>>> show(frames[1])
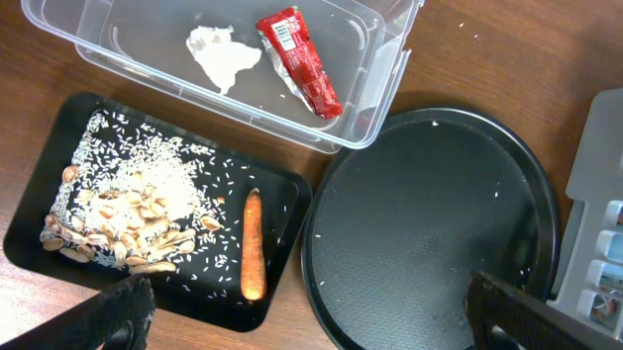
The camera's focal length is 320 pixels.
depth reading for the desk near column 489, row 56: 0.451m
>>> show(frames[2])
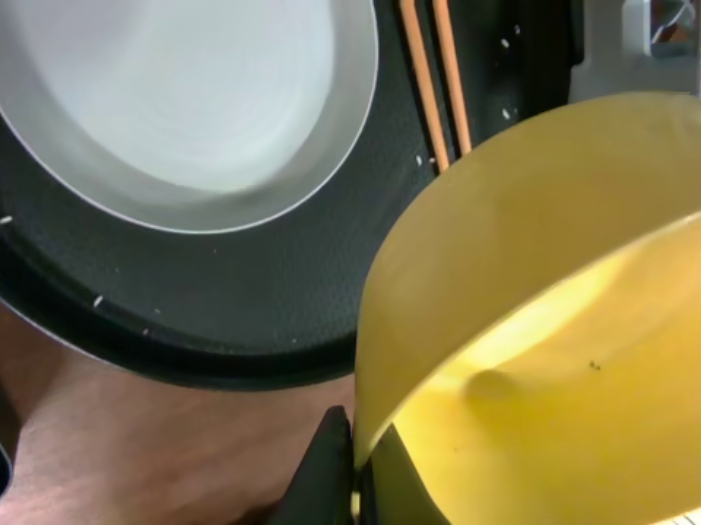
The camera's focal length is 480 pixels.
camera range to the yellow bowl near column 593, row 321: 0.138m
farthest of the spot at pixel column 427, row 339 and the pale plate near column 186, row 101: the pale plate near column 186, row 101
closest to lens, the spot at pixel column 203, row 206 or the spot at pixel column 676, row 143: the spot at pixel column 676, row 143
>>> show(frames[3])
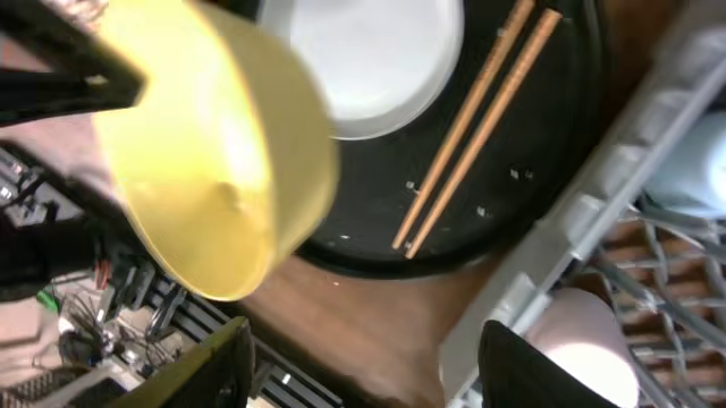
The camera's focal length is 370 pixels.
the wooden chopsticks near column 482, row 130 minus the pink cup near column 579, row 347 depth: 0.095m
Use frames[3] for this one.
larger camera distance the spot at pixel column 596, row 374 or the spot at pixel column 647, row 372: the spot at pixel column 647, row 372
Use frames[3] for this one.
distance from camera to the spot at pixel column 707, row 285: 0.292m
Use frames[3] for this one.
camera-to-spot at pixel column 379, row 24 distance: 0.337m
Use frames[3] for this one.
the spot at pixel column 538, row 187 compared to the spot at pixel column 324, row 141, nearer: the spot at pixel column 324, row 141
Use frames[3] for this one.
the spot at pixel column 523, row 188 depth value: 0.320m
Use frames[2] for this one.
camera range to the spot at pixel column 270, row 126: 0.271m
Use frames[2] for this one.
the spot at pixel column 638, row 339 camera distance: 0.138m
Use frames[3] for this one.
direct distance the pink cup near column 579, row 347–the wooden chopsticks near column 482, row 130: 0.183m
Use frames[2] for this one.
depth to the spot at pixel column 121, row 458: 0.308m
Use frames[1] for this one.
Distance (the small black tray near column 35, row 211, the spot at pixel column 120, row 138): 0.114m
